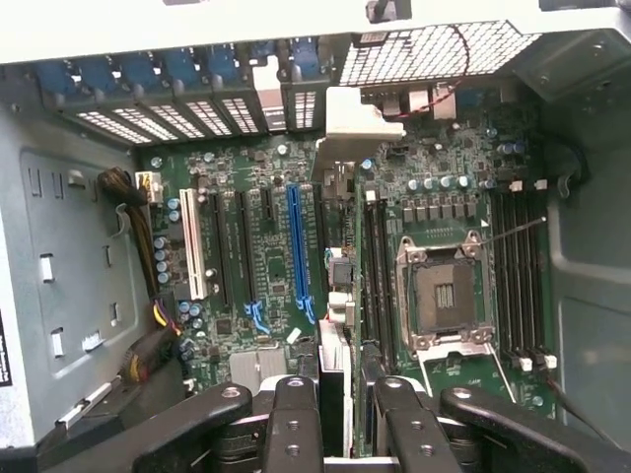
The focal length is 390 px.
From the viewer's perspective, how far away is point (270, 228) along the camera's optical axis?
1.024 feet

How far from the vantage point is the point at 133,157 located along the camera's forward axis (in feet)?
0.994

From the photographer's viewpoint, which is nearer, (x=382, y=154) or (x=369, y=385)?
(x=369, y=385)

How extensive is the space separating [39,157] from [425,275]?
0.269 meters

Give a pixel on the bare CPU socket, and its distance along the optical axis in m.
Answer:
(442, 294), 0.318 m

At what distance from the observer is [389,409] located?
9.4cm

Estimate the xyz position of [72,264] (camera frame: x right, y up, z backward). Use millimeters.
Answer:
(-135, -13, -214)

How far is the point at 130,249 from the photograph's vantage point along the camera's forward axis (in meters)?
0.287

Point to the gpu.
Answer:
(334,296)

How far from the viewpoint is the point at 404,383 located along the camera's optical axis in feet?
0.366

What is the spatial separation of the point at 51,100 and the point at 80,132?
3.6 centimetres

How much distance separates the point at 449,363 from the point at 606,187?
17.4 cm

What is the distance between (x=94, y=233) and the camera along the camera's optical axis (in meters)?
0.239

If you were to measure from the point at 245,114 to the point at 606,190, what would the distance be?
24.7 cm

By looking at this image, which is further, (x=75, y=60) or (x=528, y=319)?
(x=528, y=319)

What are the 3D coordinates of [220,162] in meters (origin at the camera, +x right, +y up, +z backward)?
(-0.075, 0.063, -0.309)

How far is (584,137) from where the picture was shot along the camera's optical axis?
0.897ft

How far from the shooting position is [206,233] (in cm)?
30.9

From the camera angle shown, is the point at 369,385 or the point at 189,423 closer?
the point at 189,423
